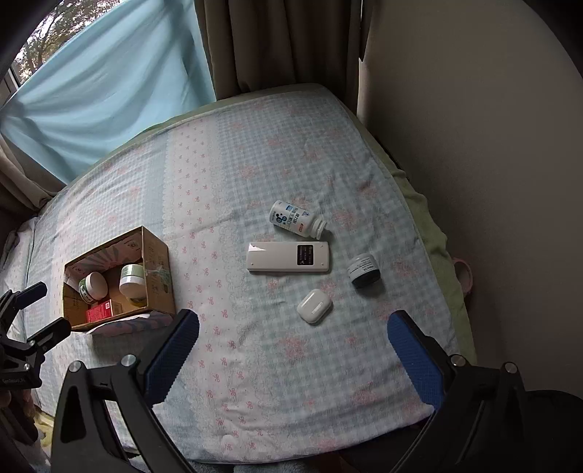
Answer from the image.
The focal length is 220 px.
To tow the box near column 138, row 245 toward the nearer side edge of the picture, do you pull it left?
=> yes
Which half, bottom or top, does the box near column 138, row 245 occupy after the frame is given a three-quarter turn clockwise?
=> bottom
